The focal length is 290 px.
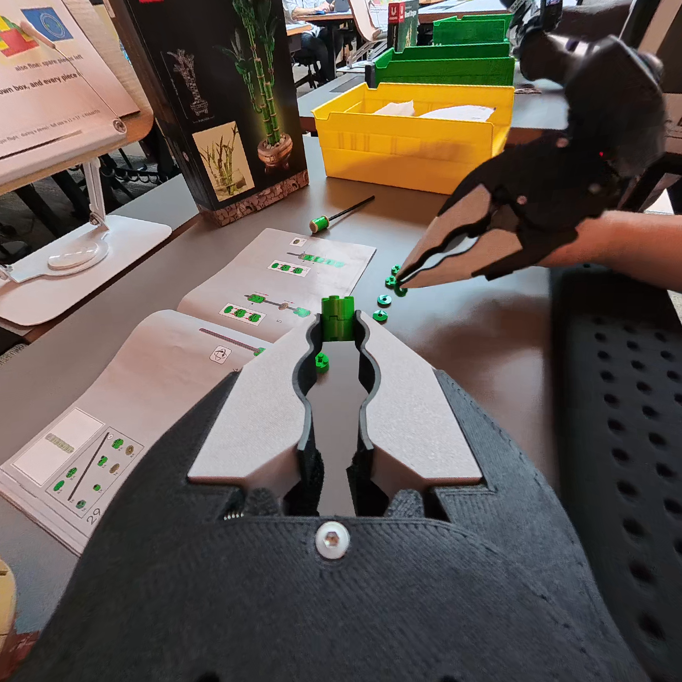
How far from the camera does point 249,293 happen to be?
0.338 metres

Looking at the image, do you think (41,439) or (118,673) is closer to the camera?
(118,673)

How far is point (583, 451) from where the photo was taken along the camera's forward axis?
0.191 meters

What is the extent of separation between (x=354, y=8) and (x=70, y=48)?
1.058 m

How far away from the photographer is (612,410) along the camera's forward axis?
204 millimetres

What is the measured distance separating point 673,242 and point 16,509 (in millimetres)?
544

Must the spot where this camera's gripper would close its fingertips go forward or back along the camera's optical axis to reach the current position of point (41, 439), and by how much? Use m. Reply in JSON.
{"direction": "forward", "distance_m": 0.084}

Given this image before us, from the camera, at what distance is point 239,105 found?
1.247 feet

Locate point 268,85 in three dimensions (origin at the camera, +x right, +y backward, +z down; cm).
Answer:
(-10.0, -39.5, -35.2)

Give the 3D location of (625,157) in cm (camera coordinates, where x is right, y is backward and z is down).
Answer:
(15.9, -16.0, -10.2)

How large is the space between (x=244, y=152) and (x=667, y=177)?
66.0cm

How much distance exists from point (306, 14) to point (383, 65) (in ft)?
13.109

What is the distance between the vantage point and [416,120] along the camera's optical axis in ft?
1.331

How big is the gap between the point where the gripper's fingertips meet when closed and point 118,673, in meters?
0.132

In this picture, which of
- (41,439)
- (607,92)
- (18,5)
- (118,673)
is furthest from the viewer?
(18,5)

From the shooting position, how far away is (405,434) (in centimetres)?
7.3

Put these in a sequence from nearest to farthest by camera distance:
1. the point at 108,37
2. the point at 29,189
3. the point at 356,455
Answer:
the point at 356,455 < the point at 108,37 < the point at 29,189

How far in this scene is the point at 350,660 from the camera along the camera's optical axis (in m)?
0.038

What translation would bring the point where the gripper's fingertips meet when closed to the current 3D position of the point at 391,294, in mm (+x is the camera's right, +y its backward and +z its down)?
(59, -175, -39)

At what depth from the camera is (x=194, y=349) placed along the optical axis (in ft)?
0.887

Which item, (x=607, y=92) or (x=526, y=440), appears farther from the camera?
(x=526, y=440)

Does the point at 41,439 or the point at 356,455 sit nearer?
the point at 356,455

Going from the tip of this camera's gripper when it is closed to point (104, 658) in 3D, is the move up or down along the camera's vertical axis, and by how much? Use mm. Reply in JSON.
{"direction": "down", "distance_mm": 57}

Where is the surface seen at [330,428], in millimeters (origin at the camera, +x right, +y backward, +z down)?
(-9, -230, 70)

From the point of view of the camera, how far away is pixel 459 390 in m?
0.087

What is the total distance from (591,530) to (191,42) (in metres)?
0.559
